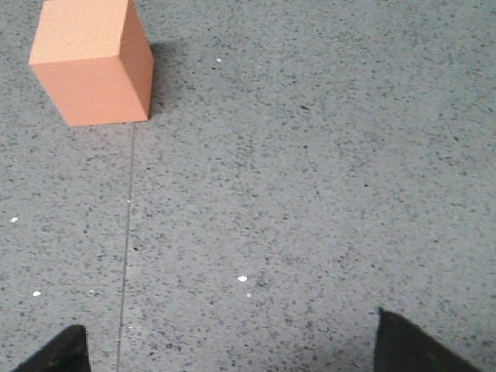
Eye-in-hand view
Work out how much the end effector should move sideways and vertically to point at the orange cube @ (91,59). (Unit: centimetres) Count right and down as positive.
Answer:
[-8.7, -6.1]
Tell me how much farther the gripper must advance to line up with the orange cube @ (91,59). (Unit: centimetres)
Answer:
21.8
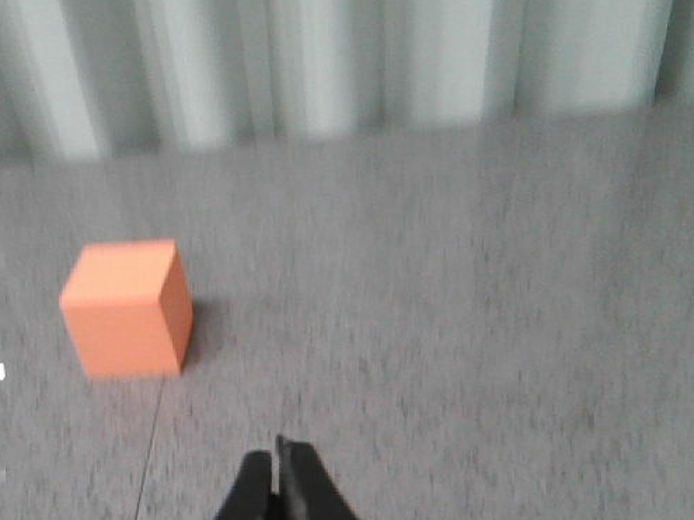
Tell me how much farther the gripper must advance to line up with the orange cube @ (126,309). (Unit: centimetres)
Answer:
27.5
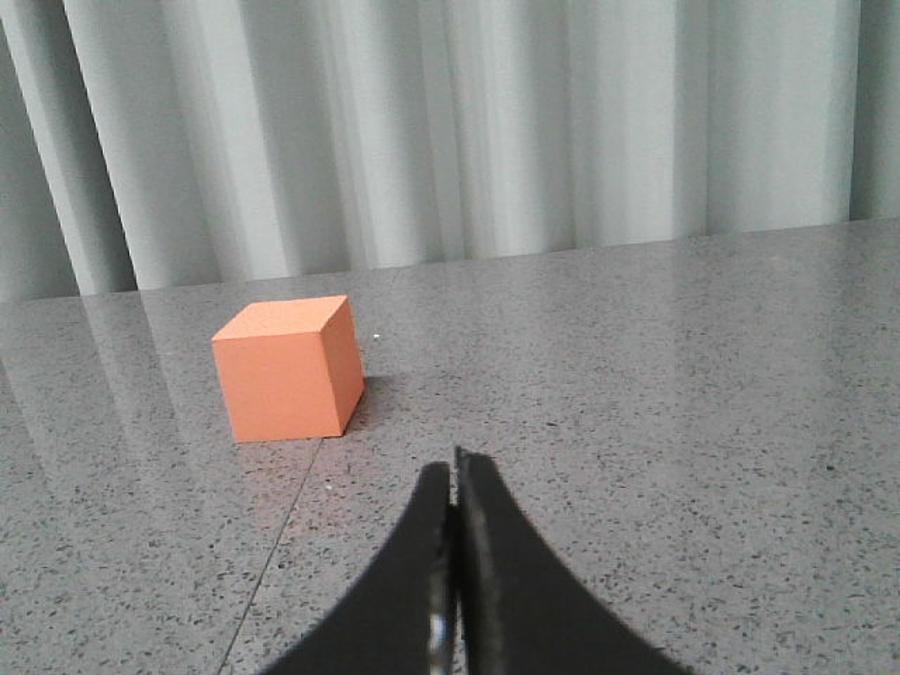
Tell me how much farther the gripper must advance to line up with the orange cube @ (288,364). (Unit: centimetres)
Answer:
23.4
